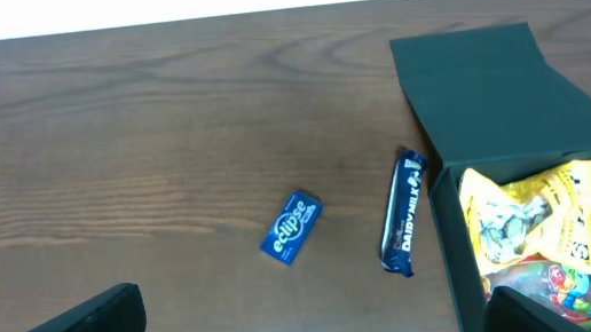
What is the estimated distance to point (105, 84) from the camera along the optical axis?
0.565 metres

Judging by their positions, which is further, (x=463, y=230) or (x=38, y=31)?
(x=38, y=31)

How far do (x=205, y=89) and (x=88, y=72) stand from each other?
194 millimetres

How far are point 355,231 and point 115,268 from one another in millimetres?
285

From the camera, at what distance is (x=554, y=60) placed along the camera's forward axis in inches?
19.45

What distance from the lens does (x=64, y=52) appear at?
60.5 centimetres

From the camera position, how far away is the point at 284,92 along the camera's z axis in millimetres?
522

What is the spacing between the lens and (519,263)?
35.8 cm

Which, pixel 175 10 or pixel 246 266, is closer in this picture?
pixel 246 266

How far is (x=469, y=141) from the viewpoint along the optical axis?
39.0cm

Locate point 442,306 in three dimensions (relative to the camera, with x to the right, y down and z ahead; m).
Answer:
(0.155, 0.148, 0.382)

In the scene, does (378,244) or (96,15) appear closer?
(378,244)

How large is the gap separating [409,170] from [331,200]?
9.8cm

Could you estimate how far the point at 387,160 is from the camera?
459 millimetres

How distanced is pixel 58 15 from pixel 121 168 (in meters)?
0.307

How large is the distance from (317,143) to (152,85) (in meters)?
0.264

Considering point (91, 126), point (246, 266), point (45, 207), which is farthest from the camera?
point (91, 126)

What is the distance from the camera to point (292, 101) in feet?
1.686

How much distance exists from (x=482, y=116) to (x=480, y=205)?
0.385ft

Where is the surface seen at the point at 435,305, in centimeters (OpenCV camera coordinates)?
(14.8, 14.7, 38.3)

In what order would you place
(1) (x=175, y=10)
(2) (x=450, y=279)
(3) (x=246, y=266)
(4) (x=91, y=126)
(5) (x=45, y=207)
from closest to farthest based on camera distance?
(2) (x=450, y=279) < (3) (x=246, y=266) < (5) (x=45, y=207) < (4) (x=91, y=126) < (1) (x=175, y=10)

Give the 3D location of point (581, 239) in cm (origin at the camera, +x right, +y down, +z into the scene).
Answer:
(27.5, 7.1, 34.2)

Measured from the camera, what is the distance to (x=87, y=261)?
0.449 m
